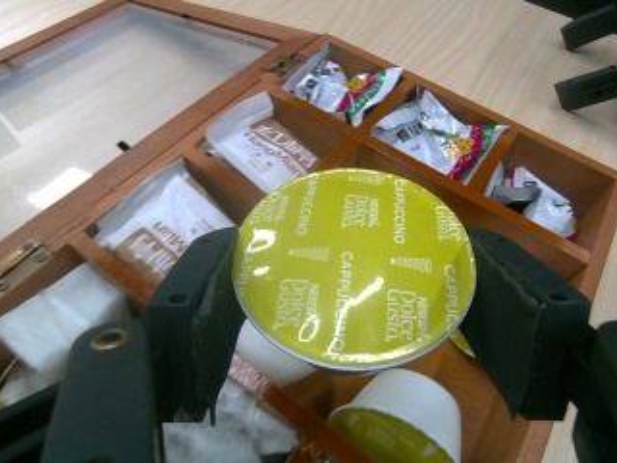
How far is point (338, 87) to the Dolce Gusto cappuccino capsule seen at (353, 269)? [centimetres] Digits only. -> 18.0
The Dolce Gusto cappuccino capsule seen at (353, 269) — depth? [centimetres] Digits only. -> 8.9
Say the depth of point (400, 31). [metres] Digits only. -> 0.371
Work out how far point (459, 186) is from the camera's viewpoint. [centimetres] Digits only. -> 20.2
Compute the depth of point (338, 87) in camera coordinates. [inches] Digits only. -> 9.6
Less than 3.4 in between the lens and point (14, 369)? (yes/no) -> No
